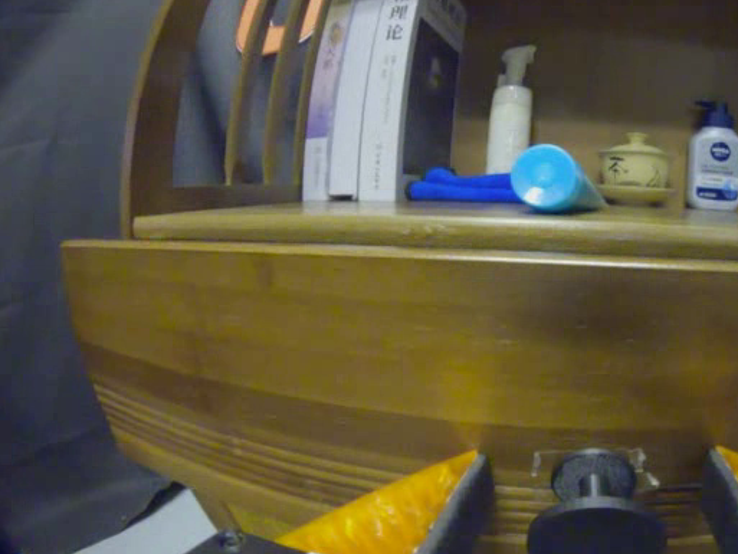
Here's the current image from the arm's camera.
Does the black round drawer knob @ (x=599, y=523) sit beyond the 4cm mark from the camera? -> Yes
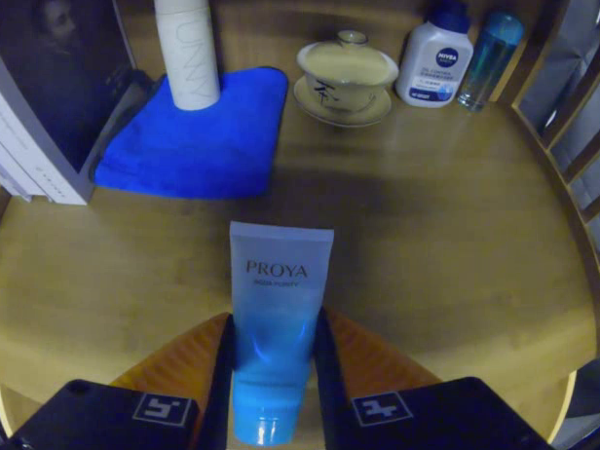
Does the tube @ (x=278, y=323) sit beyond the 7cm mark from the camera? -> Yes
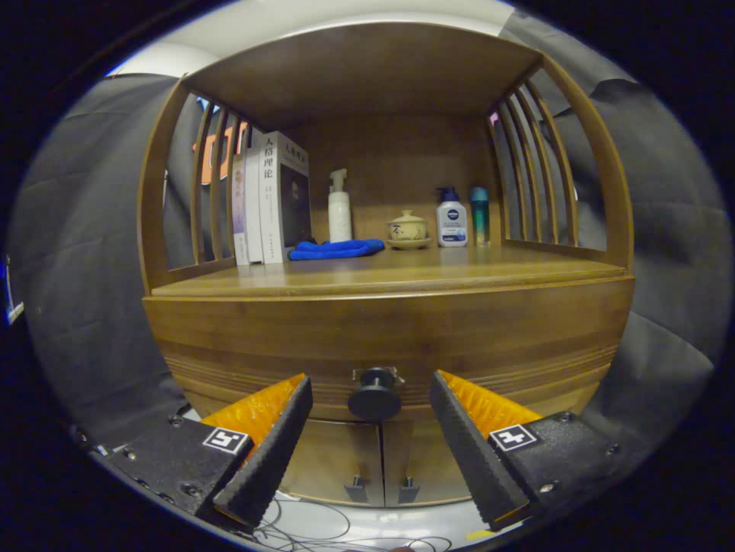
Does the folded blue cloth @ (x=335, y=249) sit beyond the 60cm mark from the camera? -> No
